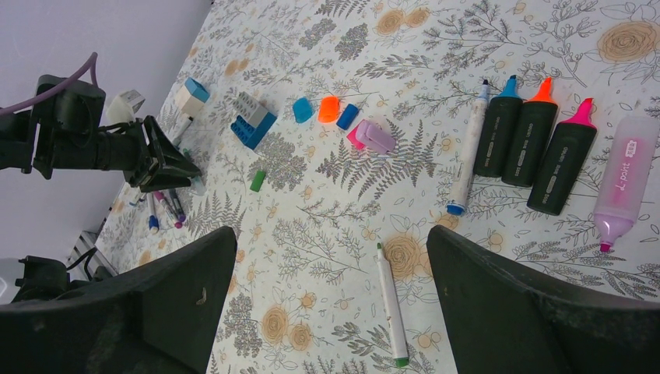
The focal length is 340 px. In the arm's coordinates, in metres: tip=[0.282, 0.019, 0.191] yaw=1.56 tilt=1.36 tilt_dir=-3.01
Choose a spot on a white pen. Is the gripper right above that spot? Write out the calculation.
White pen: pixel (457, 206)
Going straight down, the gripper lands at: (457, 288)
Offset right in the picture: about 0.014 m
Offset up in the picture: about 0.068 m
Picture right, in the arm's axes = (cos(yaw), sin(yaw)) = (cos(1.56), sin(1.56)) = (0.011, 1.000)
Picture up, in the arm's axes = (-sin(yaw), cos(yaw)) = (-1.000, 0.011)
Move = offset right * picture right + offset up * picture up = 0.014 * (0.011, 1.000) + 0.068 * (-1.000, 0.011) = (-0.068, 0.015) m
New position = tip + move = (0.282, 0.019) + (-0.068, 0.015) = (0.214, 0.034) m
Distance to move = sqrt((-0.068)^2 + 0.015^2) = 0.070 m
Lined up (within 0.02 m)? 0.070 >= 0.02, so no
